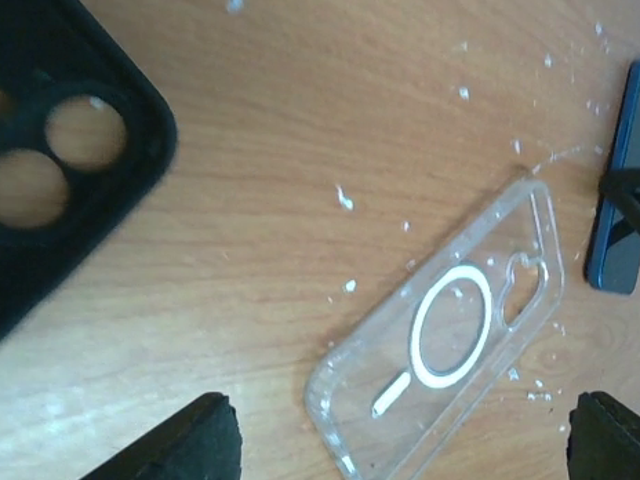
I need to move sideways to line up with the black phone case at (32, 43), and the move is 3.0 in left.
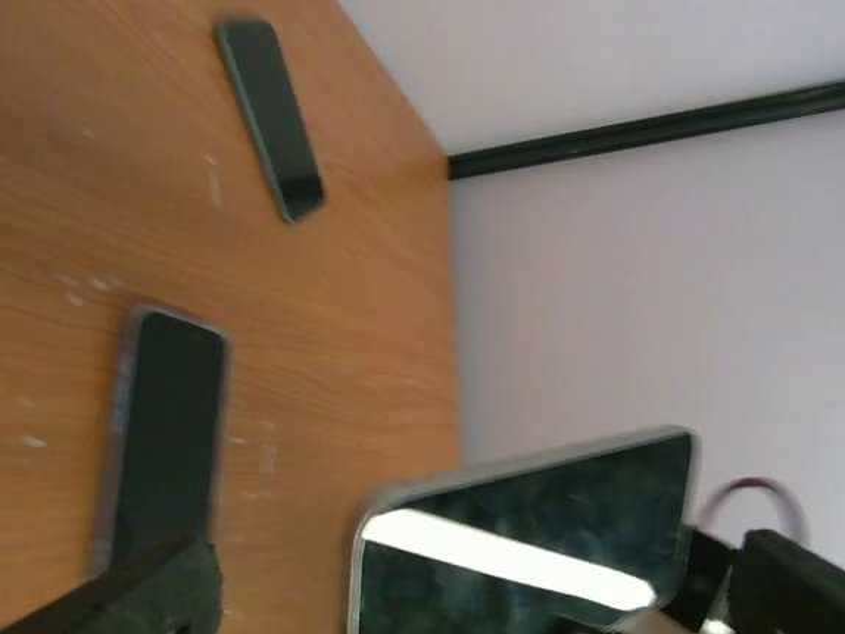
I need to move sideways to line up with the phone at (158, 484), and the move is 6.7 in left.
